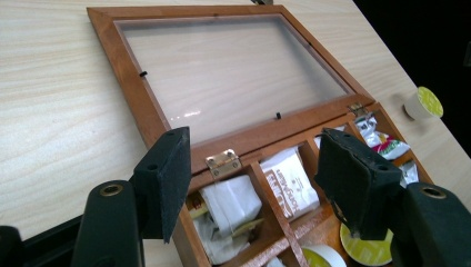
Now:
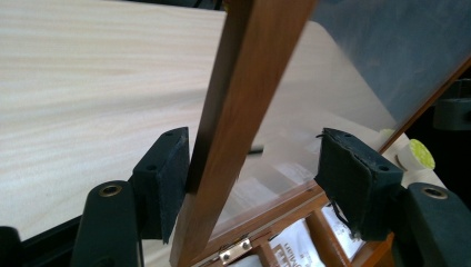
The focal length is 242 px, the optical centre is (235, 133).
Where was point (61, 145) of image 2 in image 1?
[63, 78]
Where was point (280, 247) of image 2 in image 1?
[272, 172]
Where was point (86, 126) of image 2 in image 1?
[85, 62]
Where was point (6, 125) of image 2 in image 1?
[10, 58]
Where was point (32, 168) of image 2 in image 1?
[38, 98]
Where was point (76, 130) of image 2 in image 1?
[76, 66]
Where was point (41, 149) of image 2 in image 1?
[45, 82]
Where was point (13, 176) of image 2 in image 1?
[22, 103]
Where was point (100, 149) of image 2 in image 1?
[100, 84]
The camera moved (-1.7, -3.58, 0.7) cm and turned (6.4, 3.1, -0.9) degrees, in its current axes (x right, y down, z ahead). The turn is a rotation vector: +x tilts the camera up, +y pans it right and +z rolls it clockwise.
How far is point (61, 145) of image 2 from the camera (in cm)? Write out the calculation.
In image 1: (63, 78)
Lens distortion: small
With the camera's turn undone = (63, 78) rotated by (-6.4, -3.1, 0.9) degrees = (47, 101)
Shift in y = 101 - 145 = -44 px
Pixels from centre = 101 - 133 = -32 px
Depth = (focal length × move down - pixels from centre × move ahead) / shift = (242 × (-3.58) - (-32) × 0.7) / (-44) = (-866.36 - (-22.4)) / (-44) = -843.96 / (-44) = 19.2 cm
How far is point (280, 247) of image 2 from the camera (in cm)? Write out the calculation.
In image 1: (272, 172)
Lens distortion: small
With the camera's turn undone = (272, 172) rotated by (-6.4, -3.1, 0.9) degrees = (259, 200)
Shift in y = 200 - 247 = -47 px
Pixels from centre = 200 - 133 = 67 px
Depth = (focal length × move down - pixels from centre × move ahead) / shift = (242 × (-3.58) - 67 × 0.7) / (-47) = (-866.36 - 46.9) / (-47) = -913.26 / (-47) = 19.4 cm
